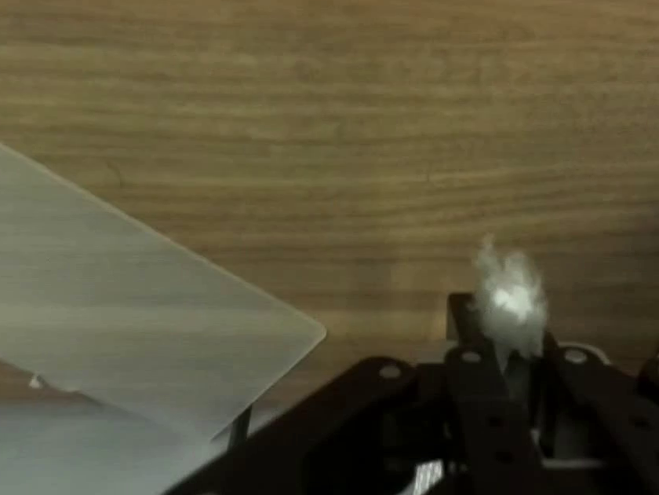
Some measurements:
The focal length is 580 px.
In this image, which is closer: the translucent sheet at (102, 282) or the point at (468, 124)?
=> The point at (468, 124)
